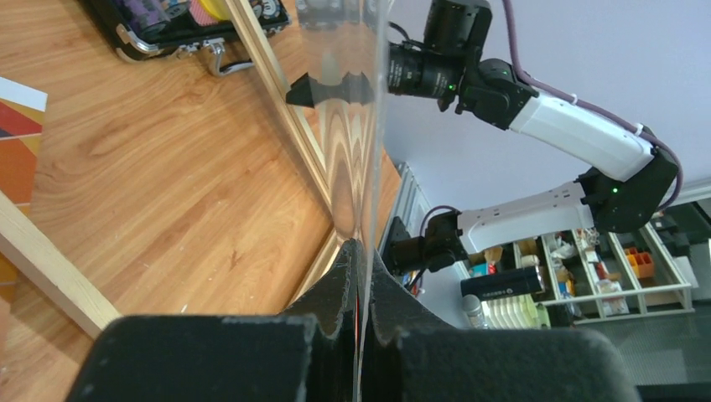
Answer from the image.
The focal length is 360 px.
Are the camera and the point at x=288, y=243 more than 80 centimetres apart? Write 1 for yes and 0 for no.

0

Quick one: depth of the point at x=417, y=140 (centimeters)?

Roughly 89.2 centimetres.

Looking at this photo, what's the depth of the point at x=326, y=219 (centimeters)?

Roughly 54.6 centimetres.

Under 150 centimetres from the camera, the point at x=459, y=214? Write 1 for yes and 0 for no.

1

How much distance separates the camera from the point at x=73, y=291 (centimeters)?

Roughly 23.5 centimetres.

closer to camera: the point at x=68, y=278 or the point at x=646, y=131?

The point at x=68, y=278.

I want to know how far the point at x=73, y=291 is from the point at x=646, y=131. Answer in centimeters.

Roughly 63.8 centimetres.

